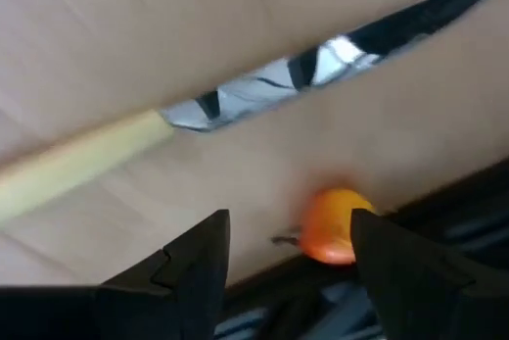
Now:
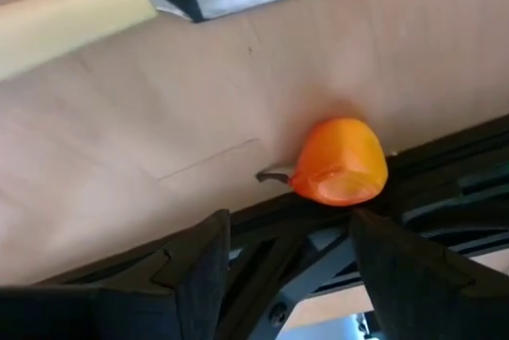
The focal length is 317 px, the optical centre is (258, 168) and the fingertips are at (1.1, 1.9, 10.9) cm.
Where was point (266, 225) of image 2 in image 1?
[284, 284]
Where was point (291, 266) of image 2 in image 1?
[311, 317]
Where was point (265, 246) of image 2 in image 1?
[285, 306]
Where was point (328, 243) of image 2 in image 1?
[340, 294]
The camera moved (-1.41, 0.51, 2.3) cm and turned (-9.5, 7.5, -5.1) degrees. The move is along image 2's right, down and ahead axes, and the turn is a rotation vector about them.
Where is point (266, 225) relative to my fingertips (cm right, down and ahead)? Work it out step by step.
In image 1: (284, 284)
Lens distortion: small
Without the rotation = (284, 284) rotated by (9.5, -7.5, 5.1) degrees = (234, 227)
Shift in x = 234 - 266 = -32 px
Pixels from centre = 234 - 258 = -24 px
Depth = (focal length * move right - pixels from centre * move ahead) / shift = (317 * (-1.41) - (-24) * 2.3) / (-32) = (-446.97 - (-55.2)) / (-32) = -391.77 / (-32) = 12.2 cm
Right of the camera = (x - centre x) * depth / focal length = (266 - 258) * 12.2 / 317 = 0.3 cm
Down from the camera = (y - centre y) * depth / focal length = (225 - 168) * 12.2 / 317 = 2.2 cm
From the fingertips = (right, down, depth) - fingertips = (0.3, 2.2, 12.2) - (1.1, 1.9, 10.9) = (-0.8, 0.3, 1.3) cm
Would closing now pinch that exact spot? maybe
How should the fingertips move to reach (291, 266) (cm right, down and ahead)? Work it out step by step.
In image 1: (311, 317)
Lens distortion: small
Without the rotation = (311, 317) rotated by (9.5, -7.5, 5.1) degrees = (257, 258)
Shift in x = 257 - 291 = -34 px
Pixels from centre = 257 - 258 = -1 px
Depth = (focal length * move right - pixels from centre * move ahead) / shift = (317 * (-1.41) - (-1) * 2.3) / (-34) = (-446.97 - (-2.3)) / (-34) = -444.67 / (-34) = 13.1 cm
Right of the camera = (x - centre x) * depth / focal length = (291 - 258) * 13.1 / 317 = 1.4 cm
Down from the camera = (y - centre y) * depth / focal length = (266 - 168) * 13.1 / 317 = 4.0 cm
From the fingertips = (right, down, depth) - fingertips = (1.4, 4.0, 13.1) - (1.1, 1.9, 10.9) = (0.3, 2.1, 2.2) cm
Would closing now pinch that exact spot? no
